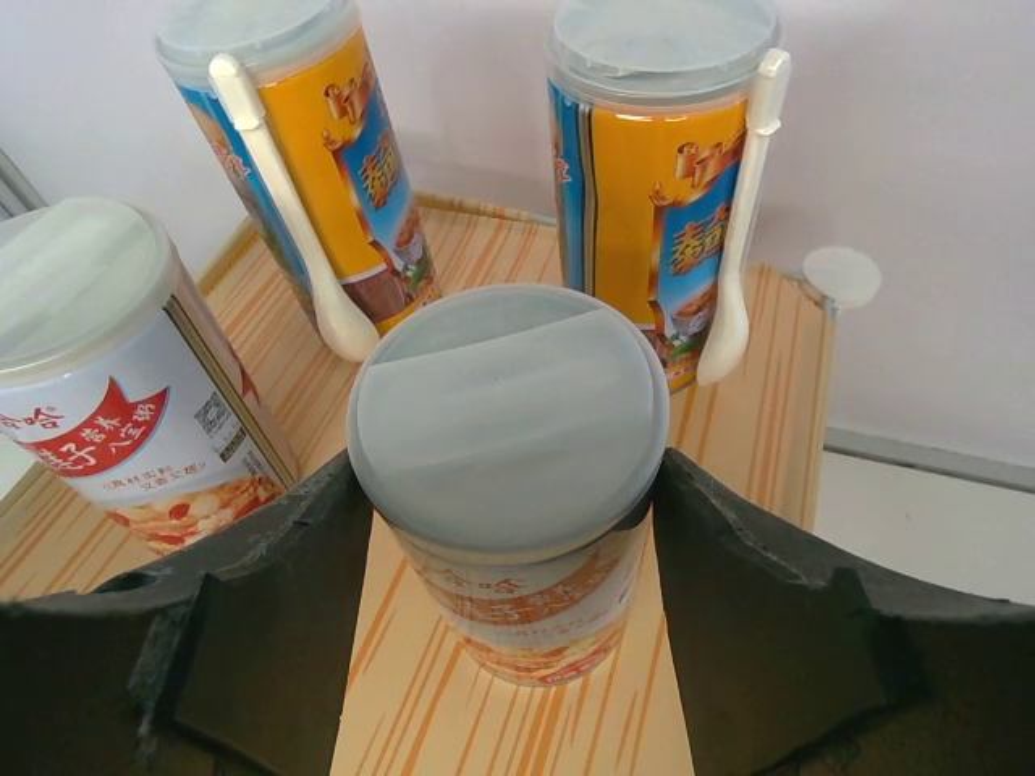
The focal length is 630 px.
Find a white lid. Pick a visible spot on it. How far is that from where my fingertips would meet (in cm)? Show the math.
Where the fingertips would meet: at (514, 459), depth ≈ 14.9 cm
White lid: at (508, 413), depth ≈ 12.4 cm
Ahead = object depth - fingertip depth = 12.4 - 14.9 = -2.5 cm
Right of the fingertips ≈ -0.1 cm
Down from the fingertips ≈ -1.2 cm
Distance = √(ahead² + right² + down²) = √((-2.5)² + (-0.1)² + (-1.2)²) = 2.8 cm
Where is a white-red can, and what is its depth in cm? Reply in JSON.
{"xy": [126, 388], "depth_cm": 16.5}
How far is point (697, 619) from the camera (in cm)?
11.0
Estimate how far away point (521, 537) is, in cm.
11.2
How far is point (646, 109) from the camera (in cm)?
16.3
